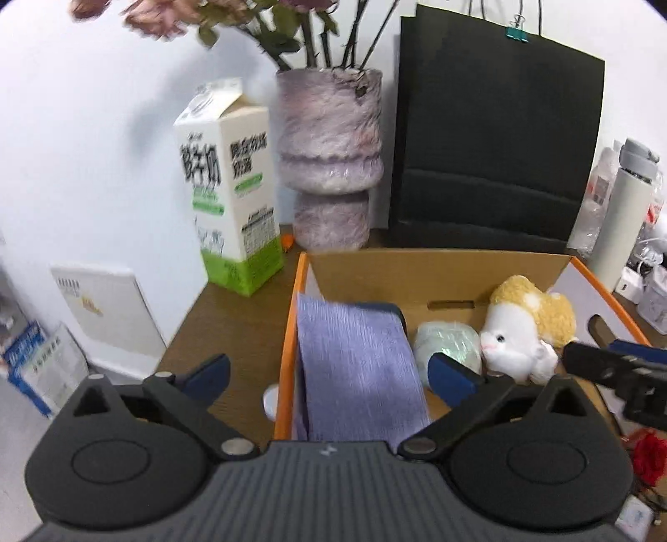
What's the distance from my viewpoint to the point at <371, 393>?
around 201 mm
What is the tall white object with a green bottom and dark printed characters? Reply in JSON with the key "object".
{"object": "milk carton"}
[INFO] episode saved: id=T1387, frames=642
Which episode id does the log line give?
T1387
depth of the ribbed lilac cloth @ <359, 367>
around 217 mm
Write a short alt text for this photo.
Black gripper facing an open box of soft items
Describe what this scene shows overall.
A black gripper reaches in from the bottom of the view toward a wooden surface against a white wall. An open cardboard box with orange edges holds a folded purple cloth, a yellow and white plush toy and a clear wrapped item. Behind and around it are a milk carton, a vase of flowers, a black paper bag and a pale bottle with a grey lid.
